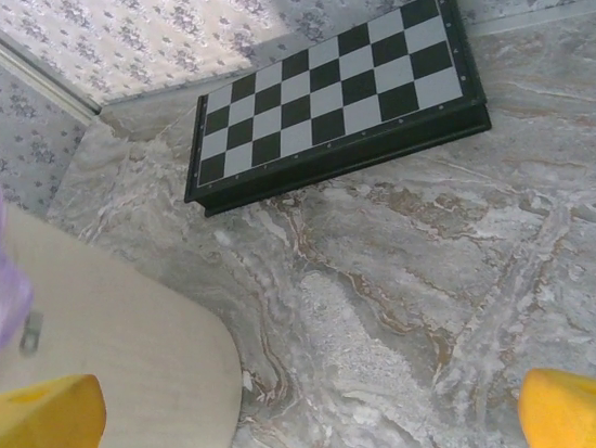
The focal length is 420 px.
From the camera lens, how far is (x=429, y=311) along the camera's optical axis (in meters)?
0.367

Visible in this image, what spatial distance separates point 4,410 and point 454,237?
369 millimetres

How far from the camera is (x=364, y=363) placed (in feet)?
1.231

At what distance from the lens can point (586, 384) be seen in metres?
0.080

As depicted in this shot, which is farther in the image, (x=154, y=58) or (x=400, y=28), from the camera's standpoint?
(x=154, y=58)

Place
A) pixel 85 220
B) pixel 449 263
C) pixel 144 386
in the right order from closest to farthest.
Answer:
pixel 144 386 → pixel 449 263 → pixel 85 220

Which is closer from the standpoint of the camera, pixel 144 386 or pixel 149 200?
pixel 144 386

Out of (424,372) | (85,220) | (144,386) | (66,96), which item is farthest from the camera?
(66,96)

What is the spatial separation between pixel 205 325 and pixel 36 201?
0.583 metres

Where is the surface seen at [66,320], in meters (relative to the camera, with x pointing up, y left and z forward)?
(-0.061, 0.146, 0.268)

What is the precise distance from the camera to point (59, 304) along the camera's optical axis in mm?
265

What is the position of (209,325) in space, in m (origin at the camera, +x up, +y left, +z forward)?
(-0.102, 0.088, 0.423)

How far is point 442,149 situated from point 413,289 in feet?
0.494

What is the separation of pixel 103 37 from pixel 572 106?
2.206ft

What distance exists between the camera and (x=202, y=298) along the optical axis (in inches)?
19.79

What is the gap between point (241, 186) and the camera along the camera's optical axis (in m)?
0.500

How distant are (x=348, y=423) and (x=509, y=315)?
0.163 meters

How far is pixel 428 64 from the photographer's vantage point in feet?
1.425

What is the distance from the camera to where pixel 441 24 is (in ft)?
1.475

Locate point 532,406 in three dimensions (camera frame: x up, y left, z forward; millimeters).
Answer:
(-39, -50, 88)

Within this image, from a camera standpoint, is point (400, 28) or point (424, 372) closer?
point (424, 372)

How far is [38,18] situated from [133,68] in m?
0.153

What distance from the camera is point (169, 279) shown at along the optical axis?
0.543 metres
